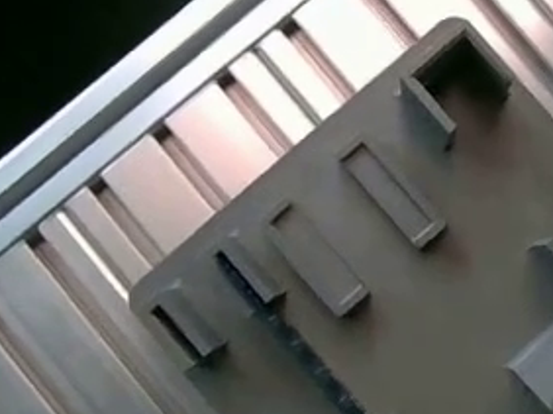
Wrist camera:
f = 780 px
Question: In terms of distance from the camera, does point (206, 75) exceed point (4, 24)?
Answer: no

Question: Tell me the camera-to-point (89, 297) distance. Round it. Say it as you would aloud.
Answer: thirty-nine centimetres

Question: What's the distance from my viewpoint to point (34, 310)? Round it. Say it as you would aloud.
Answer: thirty-nine centimetres

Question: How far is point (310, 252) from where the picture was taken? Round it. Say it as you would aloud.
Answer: thirty-six centimetres

